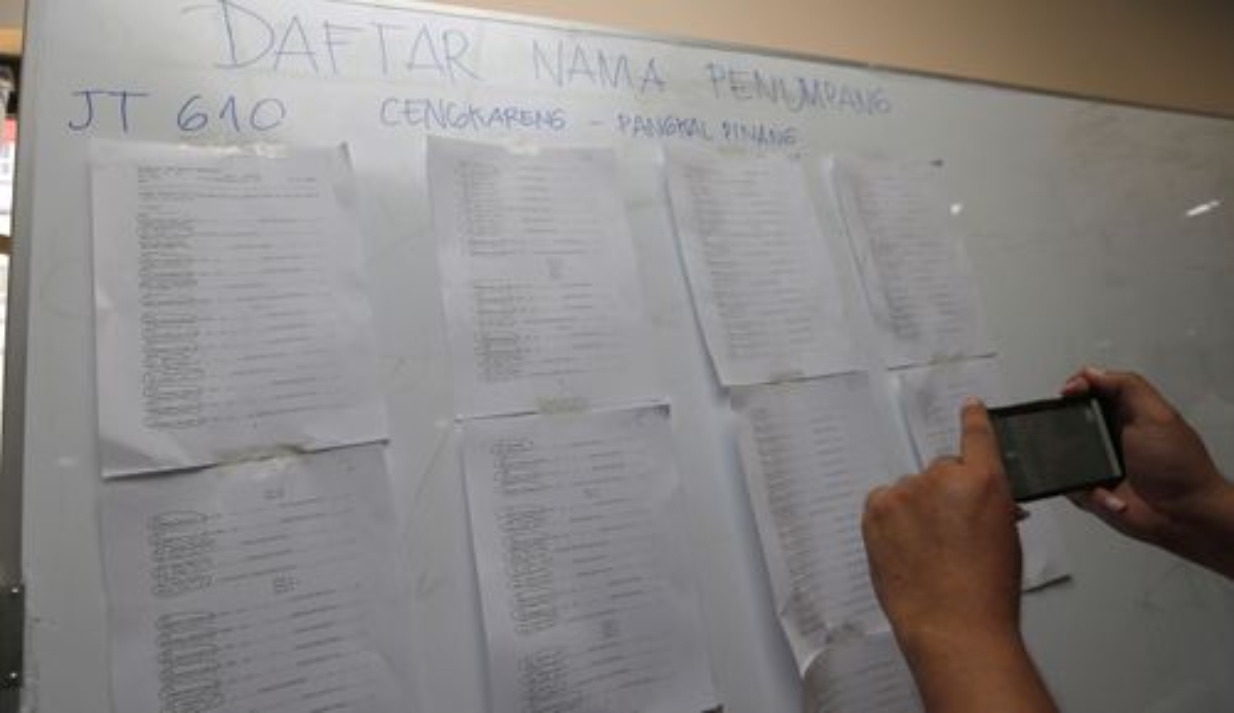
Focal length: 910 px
I'd like to know the width of the smartphone at x=1057, y=447. [inches] A rough figure will do.

approximately 3 inches

